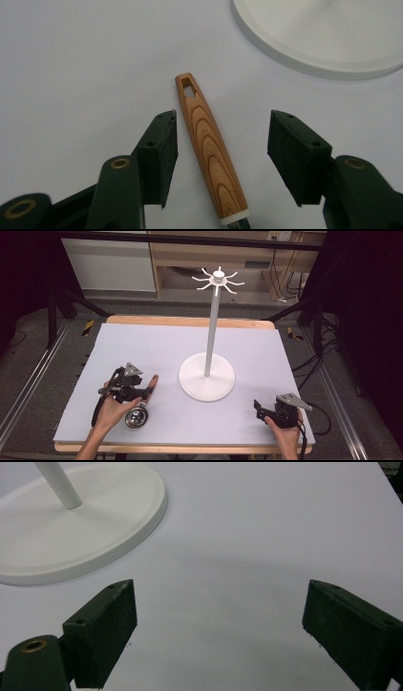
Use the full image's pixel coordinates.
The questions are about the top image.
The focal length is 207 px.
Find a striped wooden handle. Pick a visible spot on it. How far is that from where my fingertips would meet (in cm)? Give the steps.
Where the fingertips would meet: at (219, 128), depth ≈ 11.4 cm
Striped wooden handle: at (206, 147), depth ≈ 14.8 cm
Ahead = object depth − fingertip depth = 14.8 − 11.4 = 3.4 cm
Right of the fingertips ≈ -0.6 cm
Down from the fingertips ≈ 1.6 cm
Total distance = √(ahead² + right² + down²) = √(3.4² + (-0.6)² + 1.6²) = 3.8 cm
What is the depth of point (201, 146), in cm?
14.9
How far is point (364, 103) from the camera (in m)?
0.181
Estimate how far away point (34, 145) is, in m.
0.168
